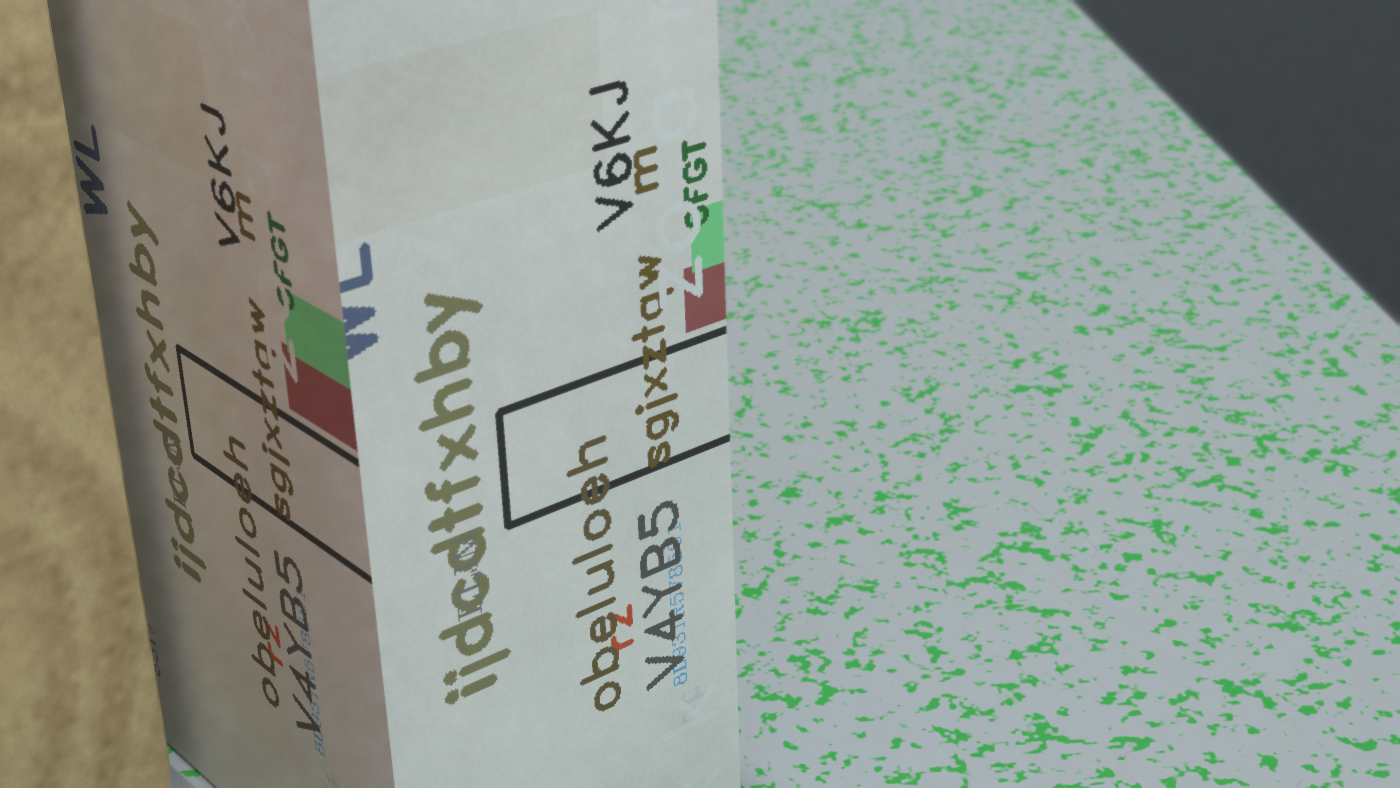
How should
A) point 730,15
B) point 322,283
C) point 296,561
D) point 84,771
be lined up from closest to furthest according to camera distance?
point 322,283 < point 296,561 < point 84,771 < point 730,15

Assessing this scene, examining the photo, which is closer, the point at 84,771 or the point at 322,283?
the point at 322,283

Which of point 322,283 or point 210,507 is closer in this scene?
point 322,283

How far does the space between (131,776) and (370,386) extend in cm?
11.9

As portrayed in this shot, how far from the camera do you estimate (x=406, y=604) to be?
328mm

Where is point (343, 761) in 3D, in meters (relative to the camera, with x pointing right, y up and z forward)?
(-0.055, -0.057, 0.350)

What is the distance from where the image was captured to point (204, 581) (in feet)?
1.223

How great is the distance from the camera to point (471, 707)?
0.343 metres

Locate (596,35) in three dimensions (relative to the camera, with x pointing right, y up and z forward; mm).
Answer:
(-15, 50, 317)

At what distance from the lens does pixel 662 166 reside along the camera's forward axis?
333 mm

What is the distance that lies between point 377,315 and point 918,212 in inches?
13.85

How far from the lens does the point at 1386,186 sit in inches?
105.81

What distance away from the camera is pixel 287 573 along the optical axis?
13.59 inches

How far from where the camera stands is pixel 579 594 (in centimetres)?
34.9

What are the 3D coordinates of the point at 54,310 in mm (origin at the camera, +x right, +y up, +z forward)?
(-101, 13, 355)

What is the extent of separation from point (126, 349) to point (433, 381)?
76 millimetres

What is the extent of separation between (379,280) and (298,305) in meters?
0.015

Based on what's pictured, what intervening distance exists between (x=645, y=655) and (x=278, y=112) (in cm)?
11.1

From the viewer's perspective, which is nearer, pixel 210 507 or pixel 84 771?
pixel 210 507

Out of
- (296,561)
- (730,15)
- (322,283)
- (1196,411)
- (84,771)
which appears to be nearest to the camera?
(322,283)

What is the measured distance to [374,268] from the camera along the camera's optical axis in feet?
1.002

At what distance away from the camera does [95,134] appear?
1.156 feet

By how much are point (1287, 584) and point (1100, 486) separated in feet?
0.174
